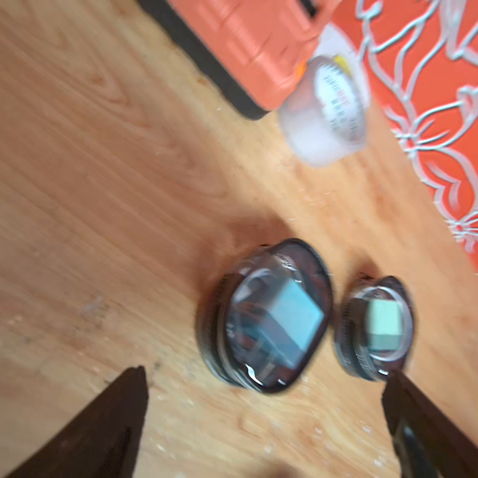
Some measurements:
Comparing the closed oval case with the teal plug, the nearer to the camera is the closed oval case.
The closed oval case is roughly 83 mm across.
